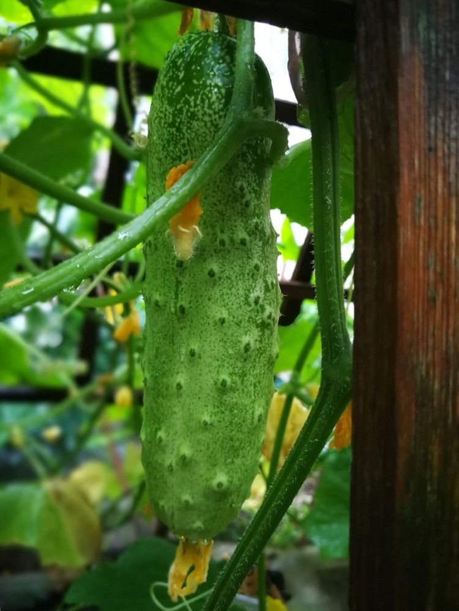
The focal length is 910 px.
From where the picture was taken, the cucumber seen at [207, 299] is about 27.1 cm away.
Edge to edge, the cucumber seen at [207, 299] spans 4.0 cm.
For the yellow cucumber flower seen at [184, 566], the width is 1.2 cm.
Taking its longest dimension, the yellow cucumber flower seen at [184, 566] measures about 2.1 cm.
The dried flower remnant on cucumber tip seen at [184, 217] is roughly 0.9 cm across.
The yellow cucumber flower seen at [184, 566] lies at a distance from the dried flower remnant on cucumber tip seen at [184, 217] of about 11.4 cm.
